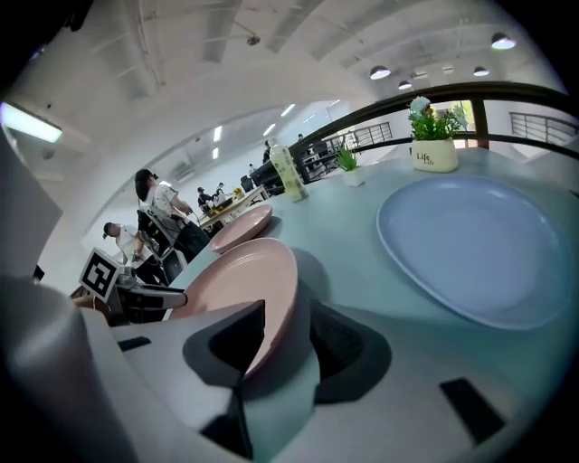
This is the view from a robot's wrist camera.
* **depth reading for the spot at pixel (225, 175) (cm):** 423
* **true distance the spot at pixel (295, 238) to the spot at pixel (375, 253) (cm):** 15
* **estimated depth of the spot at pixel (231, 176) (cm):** 429
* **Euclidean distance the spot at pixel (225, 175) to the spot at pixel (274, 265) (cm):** 499
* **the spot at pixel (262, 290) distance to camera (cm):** 17
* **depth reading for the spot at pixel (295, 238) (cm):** 26
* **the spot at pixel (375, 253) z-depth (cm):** 15
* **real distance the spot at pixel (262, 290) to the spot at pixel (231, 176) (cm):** 498
